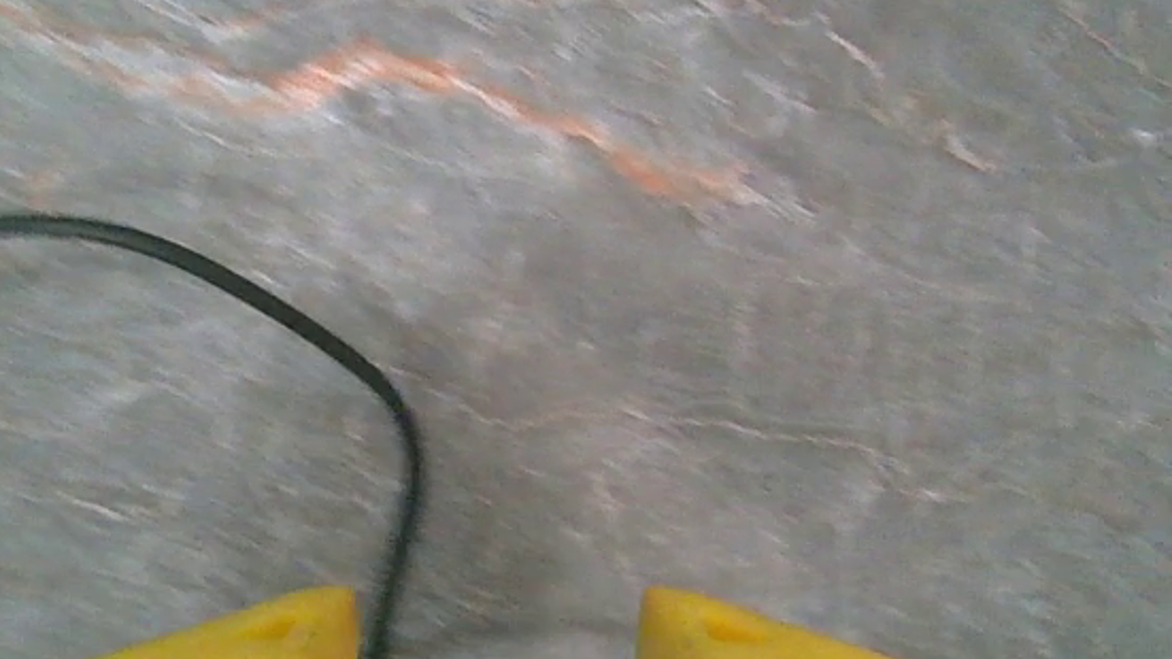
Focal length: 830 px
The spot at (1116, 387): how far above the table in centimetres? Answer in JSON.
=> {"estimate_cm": 0.0}
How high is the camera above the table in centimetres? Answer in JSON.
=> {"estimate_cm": 14.7}
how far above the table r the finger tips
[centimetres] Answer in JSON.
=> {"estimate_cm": 5.3}
